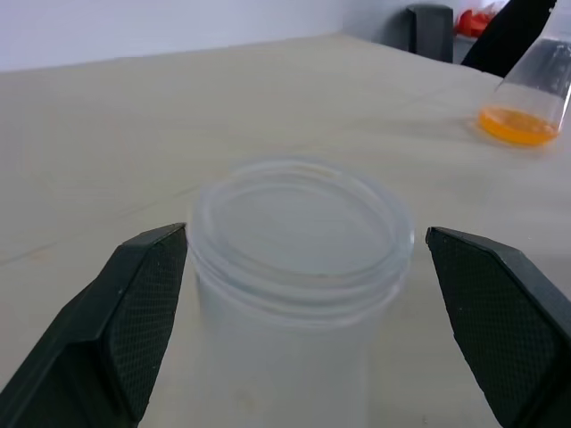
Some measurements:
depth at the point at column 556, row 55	39.9cm
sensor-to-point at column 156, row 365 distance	7.4cm
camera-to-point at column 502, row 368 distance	6.8cm
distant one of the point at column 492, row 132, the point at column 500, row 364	the point at column 492, row 132
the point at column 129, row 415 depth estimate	6.5cm
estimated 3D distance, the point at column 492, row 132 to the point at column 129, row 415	51.8cm
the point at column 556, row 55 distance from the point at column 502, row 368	47.9cm
